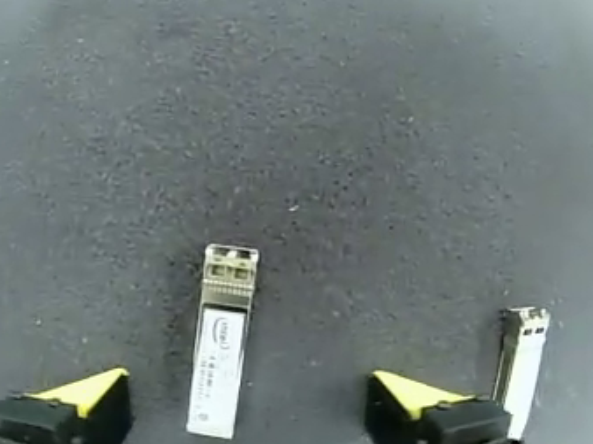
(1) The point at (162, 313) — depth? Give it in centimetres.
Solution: 9.9 centimetres
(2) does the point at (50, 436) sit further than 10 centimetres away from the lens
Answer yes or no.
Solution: No
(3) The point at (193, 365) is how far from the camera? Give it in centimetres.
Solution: 9.8 centimetres
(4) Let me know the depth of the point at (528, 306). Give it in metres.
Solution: 0.112 metres
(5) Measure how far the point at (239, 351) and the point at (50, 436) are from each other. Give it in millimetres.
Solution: 54 millimetres
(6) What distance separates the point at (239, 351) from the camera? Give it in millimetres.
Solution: 93 millimetres
